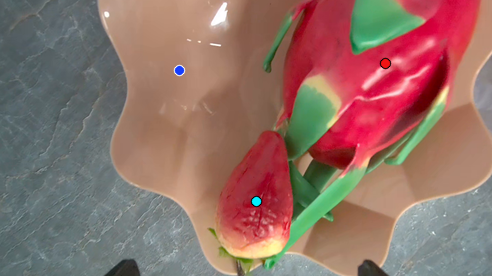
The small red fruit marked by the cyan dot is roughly 4.2 centimeters across.
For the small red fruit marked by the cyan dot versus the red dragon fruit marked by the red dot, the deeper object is the small red fruit.
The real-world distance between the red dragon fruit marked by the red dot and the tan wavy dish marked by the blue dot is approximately 13.9 centimeters.
